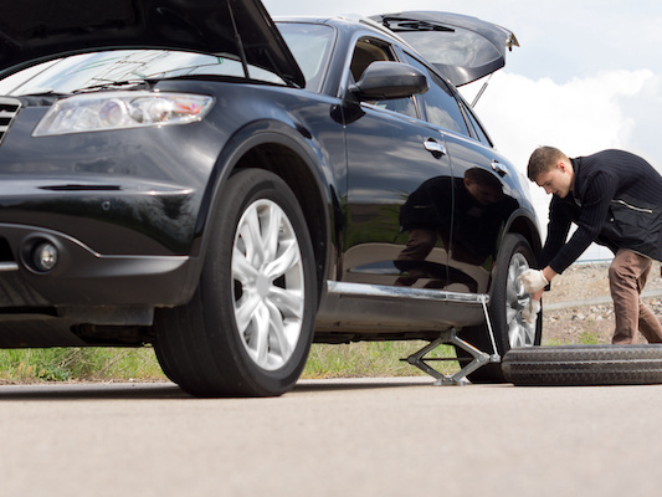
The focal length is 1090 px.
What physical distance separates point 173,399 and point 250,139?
1.07 meters

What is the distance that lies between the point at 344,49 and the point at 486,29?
3.28 m

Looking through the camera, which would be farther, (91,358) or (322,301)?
(91,358)

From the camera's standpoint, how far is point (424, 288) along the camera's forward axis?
5.50 meters

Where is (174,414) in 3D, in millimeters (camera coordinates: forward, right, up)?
(3422, -492, -522)

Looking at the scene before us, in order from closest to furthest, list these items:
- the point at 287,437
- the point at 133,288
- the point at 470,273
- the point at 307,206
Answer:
1. the point at 287,437
2. the point at 133,288
3. the point at 307,206
4. the point at 470,273

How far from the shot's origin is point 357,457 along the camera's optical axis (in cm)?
237

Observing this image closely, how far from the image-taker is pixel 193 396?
448 cm

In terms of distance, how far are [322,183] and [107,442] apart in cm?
213

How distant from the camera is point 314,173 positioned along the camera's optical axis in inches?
179

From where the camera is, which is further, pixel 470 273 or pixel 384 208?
pixel 470 273

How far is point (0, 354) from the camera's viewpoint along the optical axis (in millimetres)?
7065

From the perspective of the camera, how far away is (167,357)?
4086mm

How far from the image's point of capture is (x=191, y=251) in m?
3.86

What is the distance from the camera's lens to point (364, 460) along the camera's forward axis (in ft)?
7.64

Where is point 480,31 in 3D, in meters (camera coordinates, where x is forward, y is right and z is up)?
(8.26, 1.14, 1.65)

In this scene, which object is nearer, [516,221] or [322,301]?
[322,301]

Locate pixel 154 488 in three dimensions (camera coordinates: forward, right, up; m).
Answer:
(2.03, -0.33, -0.45)

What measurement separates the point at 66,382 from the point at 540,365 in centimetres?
316

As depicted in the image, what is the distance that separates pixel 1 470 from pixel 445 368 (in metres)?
7.60

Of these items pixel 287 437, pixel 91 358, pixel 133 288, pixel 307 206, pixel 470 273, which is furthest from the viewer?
pixel 91 358

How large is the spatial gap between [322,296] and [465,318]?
5.33ft

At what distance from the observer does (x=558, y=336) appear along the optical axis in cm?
3069
